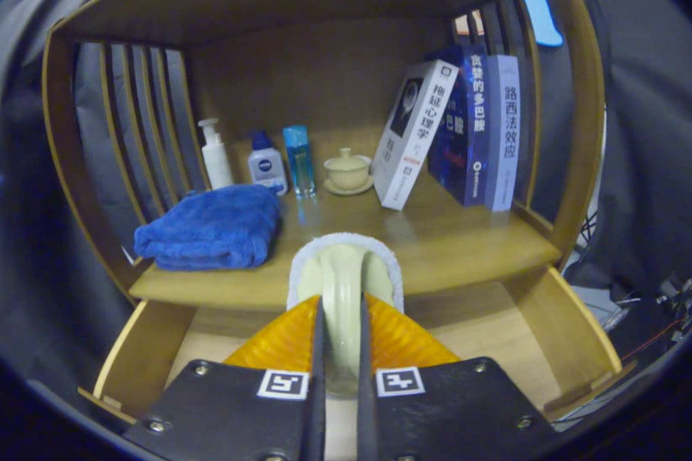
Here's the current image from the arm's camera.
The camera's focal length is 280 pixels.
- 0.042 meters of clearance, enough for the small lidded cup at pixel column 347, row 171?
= no
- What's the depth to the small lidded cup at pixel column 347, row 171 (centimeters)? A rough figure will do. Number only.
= 44
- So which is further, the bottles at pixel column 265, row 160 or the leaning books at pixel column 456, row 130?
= bottles
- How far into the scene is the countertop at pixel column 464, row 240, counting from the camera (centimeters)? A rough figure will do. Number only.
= 32
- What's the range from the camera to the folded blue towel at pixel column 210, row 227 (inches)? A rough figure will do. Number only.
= 11
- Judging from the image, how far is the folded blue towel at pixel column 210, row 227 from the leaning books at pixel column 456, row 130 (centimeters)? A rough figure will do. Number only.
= 37
